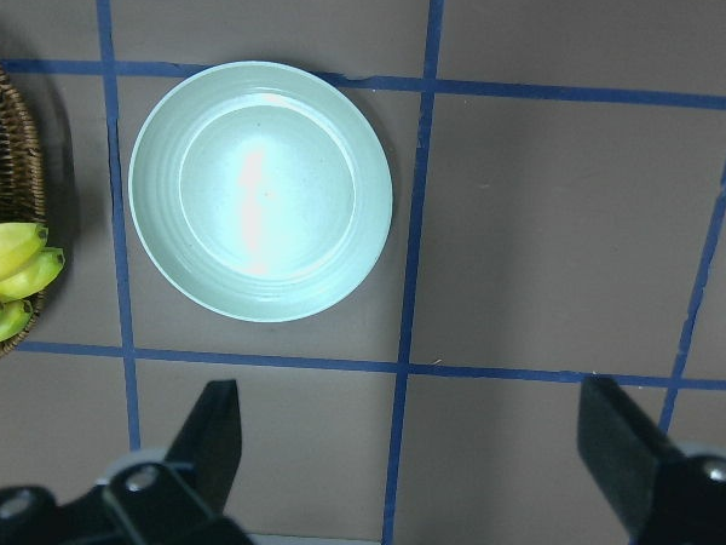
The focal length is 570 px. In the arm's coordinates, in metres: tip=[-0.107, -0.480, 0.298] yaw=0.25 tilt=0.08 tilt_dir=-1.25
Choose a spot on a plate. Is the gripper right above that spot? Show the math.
Plate: pixel (263, 190)
Where the gripper would land: (388, 200)
Gap right in the picture ≈ -0.096 m
Gap up in the picture ≈ 0.007 m
Picture right, in the arm's axes = (cos(yaw), sin(yaw)) = (cos(0.25), sin(0.25)) = (0.969, 0.247)
Picture up, in the arm's axes = (-sin(yaw), cos(yaw)) = (-0.247, 0.969)
Move = gap right × picture right + gap up × picture up = -0.096 × (0.969, 0.247) + 0.007 × (-0.247, 0.969) = (-0.095, -0.017) m
New position = tip + move = (-0.107, -0.480) + (-0.095, -0.017) = (-0.202, -0.497) m
Length of the move = √((-0.095)² + (-0.017)²) = 0.097 m
Lined up (within 0.02 m)? 0.097 ≥ 0.02, so no
